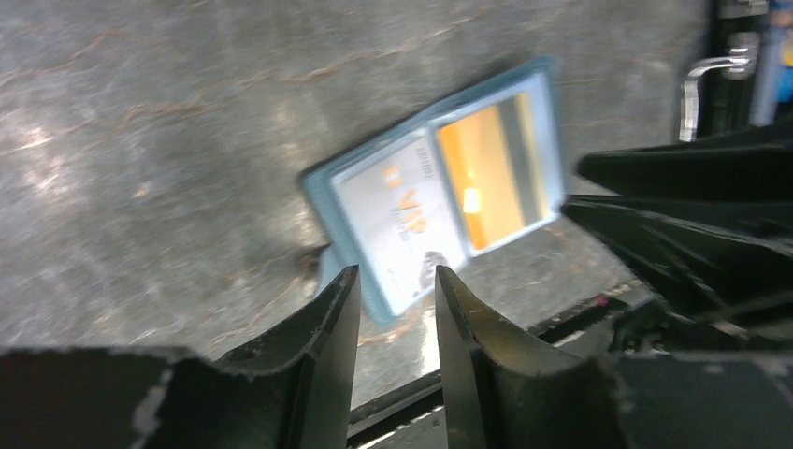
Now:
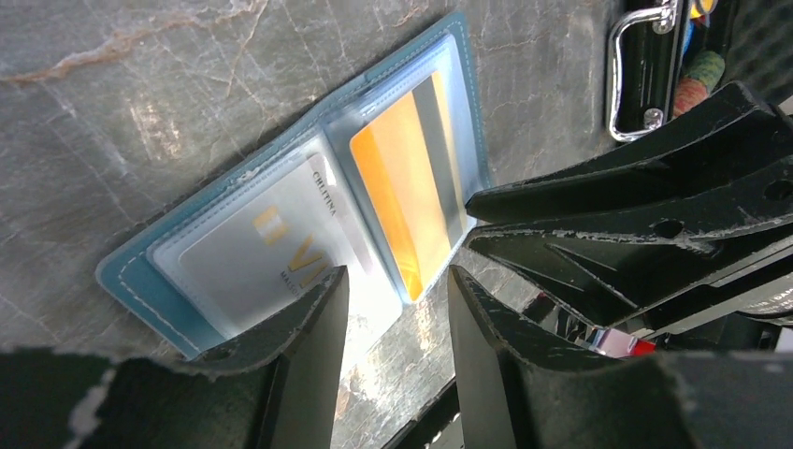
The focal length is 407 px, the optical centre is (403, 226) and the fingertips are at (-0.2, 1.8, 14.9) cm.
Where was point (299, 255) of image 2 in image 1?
[405, 200]
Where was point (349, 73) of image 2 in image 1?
[451, 90]
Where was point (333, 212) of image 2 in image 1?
[429, 176]
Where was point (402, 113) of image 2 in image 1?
[482, 119]
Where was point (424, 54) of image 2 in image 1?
[511, 81]
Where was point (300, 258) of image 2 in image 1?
[405, 202]
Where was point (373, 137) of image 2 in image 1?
[457, 132]
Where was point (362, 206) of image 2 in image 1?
[447, 176]
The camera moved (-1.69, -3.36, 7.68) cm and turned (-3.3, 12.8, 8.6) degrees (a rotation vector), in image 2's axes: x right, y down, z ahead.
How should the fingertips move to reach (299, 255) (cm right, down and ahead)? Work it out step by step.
Match in image 1: (405, 200)
Lens distortion: small
With the camera's turn undone = (405, 200) rotated by (3.3, -12.8, -8.6) degrees = (307, 182)
Parallax in y = 182 - 255 = -73 px
Pixels from centre = 182 - 226 = -44 px
Depth = (focal length × move down - pixels from centre × move ahead) / parallax = (407 × (-3.36) - (-44) × 7.68) / (-73) = (-1367.52 - (-337.92)) / (-73) = -1029.6 / (-73) = 14.1 cm
Right of the camera = (x - centre x) × depth / focal length = (299 - 403) × 14.1 / 407 = -3.6 cm
Down from the camera = (y - centre y) × depth / focal length = (255 - 226) × 14.1 / 407 = 1.0 cm
Offset = (right, down, depth) - fingertips = (-3.6, 1.0, 14.1) - (-0.2, 1.8, 14.9) = (-3.4, -0.8, -0.8) cm
Is that point where the fingertips would close? maybe
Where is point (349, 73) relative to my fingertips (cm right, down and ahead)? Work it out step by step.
Match in image 1: (451, 90)
Lens distortion: small
With the camera's turn undone = (451, 90) rotated by (3.3, -12.8, -8.6) degrees = (337, 64)
Parallax in x = 337 - 349 = -12 px
Pixels from centre = 337 - 403 = -66 px
Depth = (focal length × move right - pixels from centre × move ahead) / parallax = (407 × (-1.69) - (-66) × 7.68) / (-12) = (-687.83 - (-506.88)) / (-12) = -180.95 / (-12) = 15.1 cm
Right of the camera = (x - centre x) × depth / focal length = (349 - 403) × 15.1 / 407 = -2.0 cm
Down from the camera = (y - centre y) × depth / focal length = (73 - 226) × 15.1 / 407 = -5.7 cm
Offset = (right, down, depth) - fingertips = (-2.0, -5.7, 15.1) - (-0.2, 1.8, 14.9) = (-1.8, -7.5, 0.2) cm
Is that point where the fingertips would close? no
